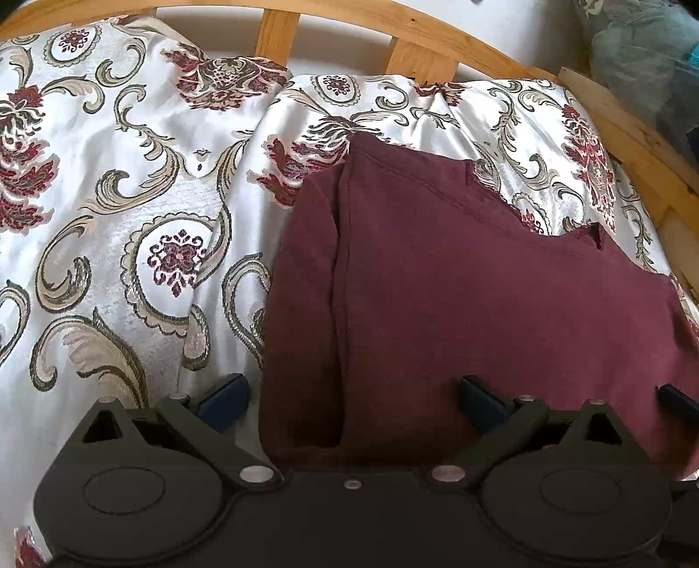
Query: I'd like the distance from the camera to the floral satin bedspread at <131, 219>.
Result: About 159 millimeters.
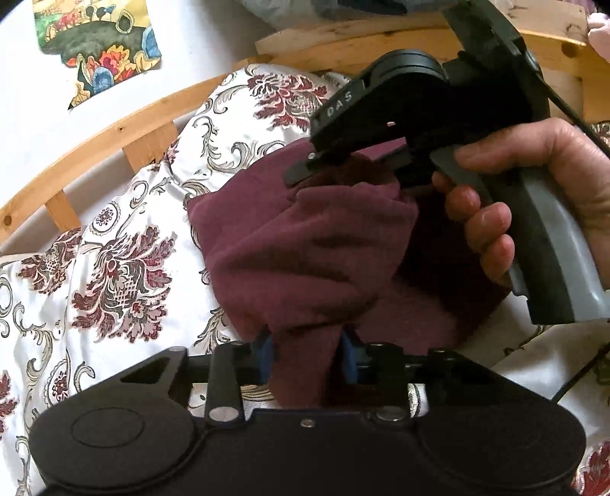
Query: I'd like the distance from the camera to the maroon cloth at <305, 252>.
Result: About 140 millimeters.
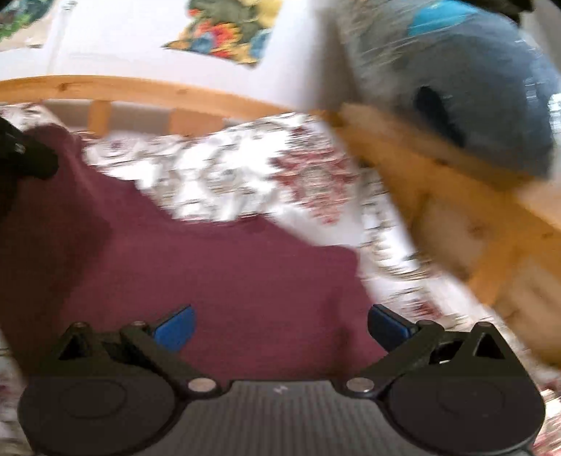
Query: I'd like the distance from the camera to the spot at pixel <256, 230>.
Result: About 312 millimeters.
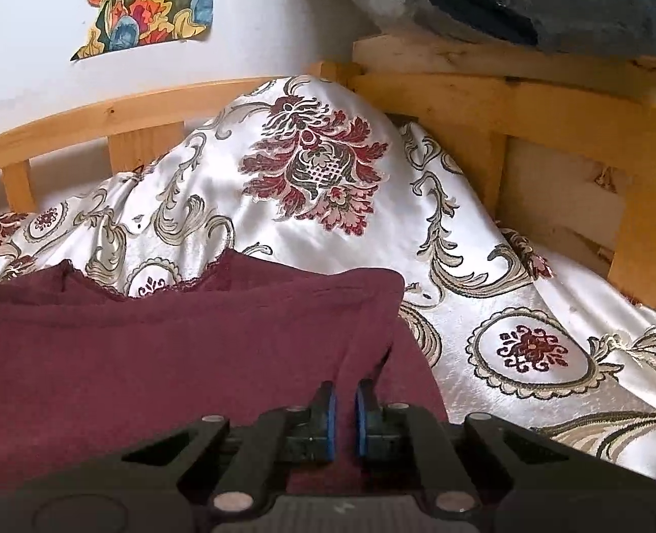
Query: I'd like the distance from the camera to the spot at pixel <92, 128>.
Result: About 445 millimeters.
